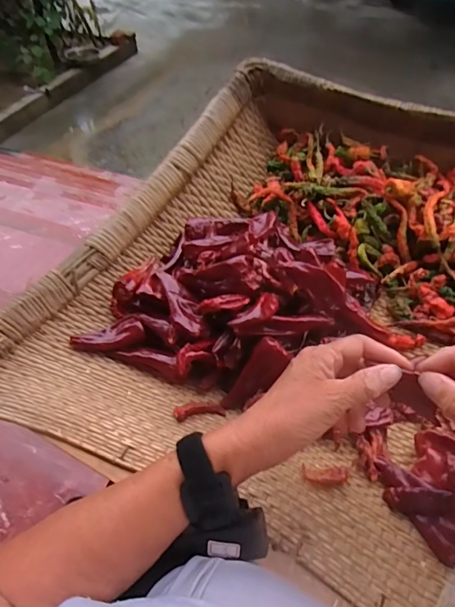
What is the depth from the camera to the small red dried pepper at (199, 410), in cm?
43.6
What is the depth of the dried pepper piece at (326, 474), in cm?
40.1
